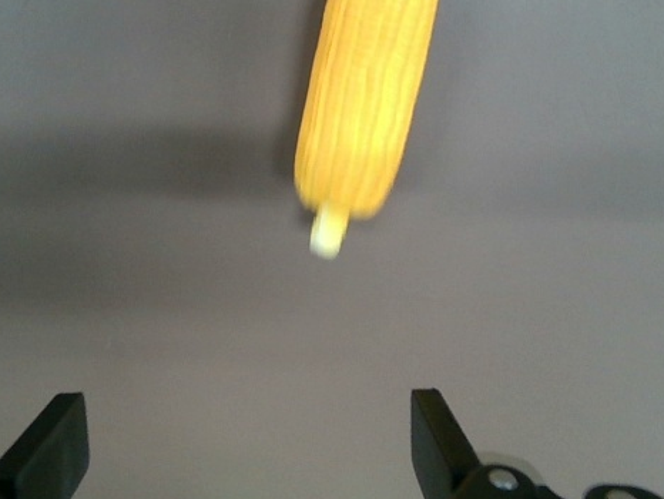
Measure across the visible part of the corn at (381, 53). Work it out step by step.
Real span ≈ 4.6 cm
Endpoints: (319, 40), (425, 63)
Span in the image = √((425 − 319)² + (63 − 40)²) = 108 px
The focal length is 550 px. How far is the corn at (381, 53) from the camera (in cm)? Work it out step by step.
Distance from the camera = focal length × real span / span in the image = 550 × 4.6 / 108 = 23.4 cm
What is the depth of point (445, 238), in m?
0.313
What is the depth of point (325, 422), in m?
0.386
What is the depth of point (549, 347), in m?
0.342
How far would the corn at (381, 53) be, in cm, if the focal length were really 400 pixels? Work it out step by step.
Distance from the camera = focal length × real span / span in the image = 400 × 4.6 / 108 = 17.0 cm
